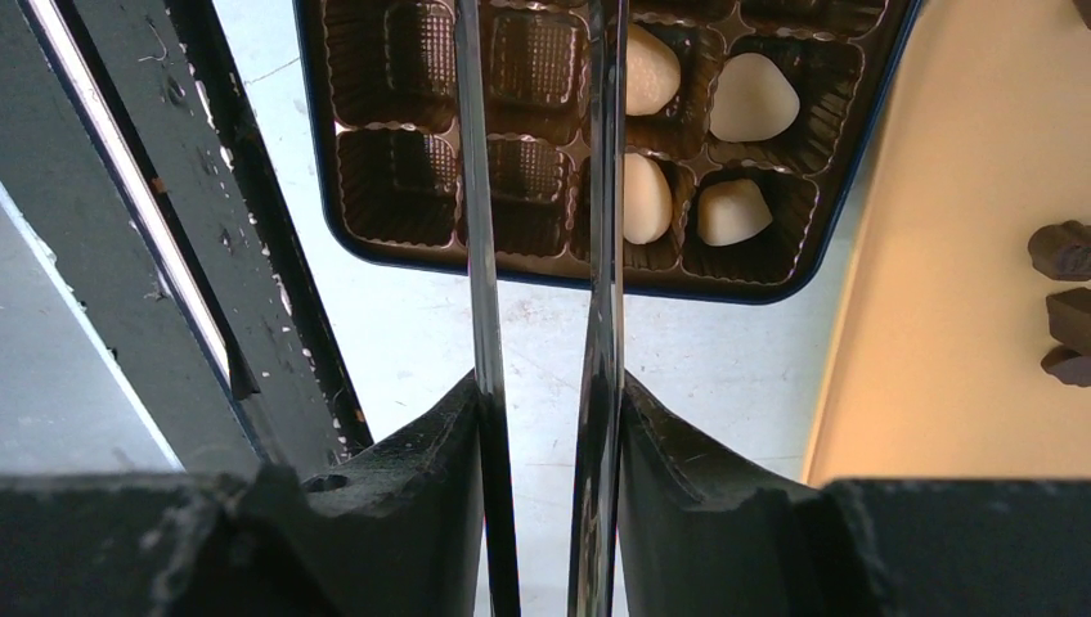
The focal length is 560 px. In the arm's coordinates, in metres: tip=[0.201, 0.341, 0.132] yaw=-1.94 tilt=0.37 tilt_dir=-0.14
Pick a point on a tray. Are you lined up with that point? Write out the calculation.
Tray: pixel (376, 44)
Going straight down, the gripper lands at: (566, 262)
Error right in the image: about -0.072 m
Error up in the image: about 0.075 m
Image right, in the arm's axes = (cos(yaw), sin(yaw)) = (cos(-1.94), sin(-1.94)) = (-0.361, -0.933)
Image up, in the arm's axes = (-sin(yaw), cos(yaw)) = (0.933, -0.361)
Move = error right * image right + error up * image up = -0.072 * (-0.361, -0.933) + 0.075 * (0.933, -0.361) = (0.096, 0.040) m
Target = tip + move = (0.201, 0.341) + (0.096, 0.040) = (0.297, 0.381) m
Distance to move = sqrt(0.096^2 + 0.040^2) = 0.104 m
Lined up (within 0.02 m)? 0.104 >= 0.02, so no
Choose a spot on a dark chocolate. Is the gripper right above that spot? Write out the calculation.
Dark chocolate: pixel (1058, 244)
Going straight down, the gripper lands at: (566, 262)
Error right in the image: about 0.206 m
Error up in the image: about -0.006 m (measured parallel to the ground, though from here the point appears above the landing spot)
Image right, in the arm's axes = (cos(yaw), sin(yaw)) = (cos(-1.94), sin(-1.94)) = (-0.361, -0.933)
Image up, in the arm's axes = (-sin(yaw), cos(yaw)) = (0.933, -0.361)
Move = error right * image right + error up * image up = 0.206 * (-0.361, -0.933) + (-0.006) * (0.933, -0.361) = (-0.080, -0.190) m
Target = tip + move = (0.201, 0.341) + (-0.080, -0.190) = (0.121, 0.151) m
Distance to move = sqrt((-0.080)^2 + (-0.190)^2) = 0.206 m
Lined up (within 0.02 m)? 0.206 >= 0.02, so no
